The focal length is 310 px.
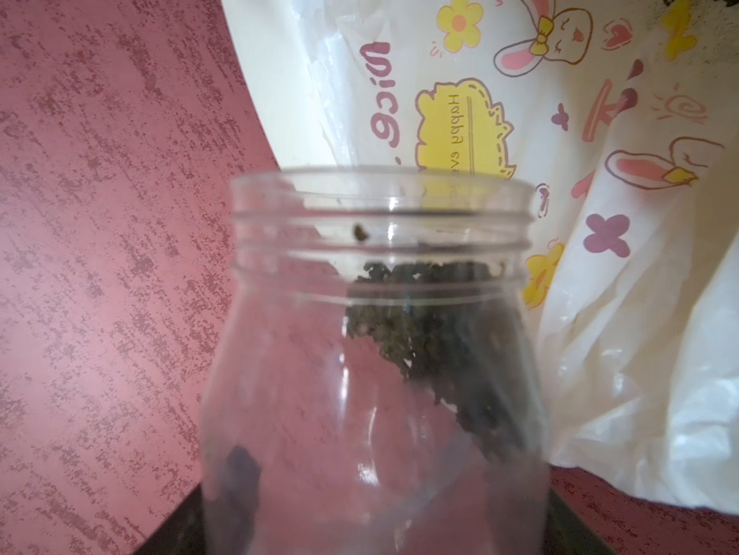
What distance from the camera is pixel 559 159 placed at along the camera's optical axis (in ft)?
0.635

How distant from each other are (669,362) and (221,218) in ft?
1.434

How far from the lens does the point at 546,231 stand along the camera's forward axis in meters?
0.180

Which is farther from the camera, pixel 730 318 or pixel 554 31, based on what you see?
pixel 554 31

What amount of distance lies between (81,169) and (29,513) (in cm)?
35.5

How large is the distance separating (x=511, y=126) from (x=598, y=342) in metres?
0.157

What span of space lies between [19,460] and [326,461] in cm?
46.8

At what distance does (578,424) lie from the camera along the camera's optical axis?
111mm

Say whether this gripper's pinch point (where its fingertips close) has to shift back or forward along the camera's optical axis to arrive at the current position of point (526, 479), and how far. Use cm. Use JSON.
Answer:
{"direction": "back", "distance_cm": 2.1}

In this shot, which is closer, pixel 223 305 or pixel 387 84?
pixel 387 84

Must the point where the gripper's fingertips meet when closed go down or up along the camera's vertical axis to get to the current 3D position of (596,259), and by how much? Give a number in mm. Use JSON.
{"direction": "up", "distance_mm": 57}

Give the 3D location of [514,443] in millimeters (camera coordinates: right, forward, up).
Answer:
(47, 101, -50)

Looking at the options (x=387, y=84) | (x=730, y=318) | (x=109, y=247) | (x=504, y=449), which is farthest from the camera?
(x=109, y=247)

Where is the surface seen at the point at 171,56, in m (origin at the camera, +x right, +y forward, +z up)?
(-0.240, 0.374, 0.250)

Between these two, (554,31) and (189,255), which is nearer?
(554,31)

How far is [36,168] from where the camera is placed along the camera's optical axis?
0.324 m

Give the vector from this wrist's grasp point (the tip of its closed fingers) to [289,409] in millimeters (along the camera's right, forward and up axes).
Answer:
(-26, 4, 10)

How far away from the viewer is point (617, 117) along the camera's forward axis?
6.71 inches

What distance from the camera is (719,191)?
0.459ft

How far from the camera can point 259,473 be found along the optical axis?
0.229ft

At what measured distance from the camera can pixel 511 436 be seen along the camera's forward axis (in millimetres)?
102

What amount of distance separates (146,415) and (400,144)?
42.1 cm

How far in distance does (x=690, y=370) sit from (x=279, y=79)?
223mm

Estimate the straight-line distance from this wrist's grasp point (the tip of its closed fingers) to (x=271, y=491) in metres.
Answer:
0.039

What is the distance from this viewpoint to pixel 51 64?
12.81 inches

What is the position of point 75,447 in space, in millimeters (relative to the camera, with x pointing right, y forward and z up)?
(-334, 354, -181)

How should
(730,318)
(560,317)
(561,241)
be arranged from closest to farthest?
(730,318) < (560,317) < (561,241)
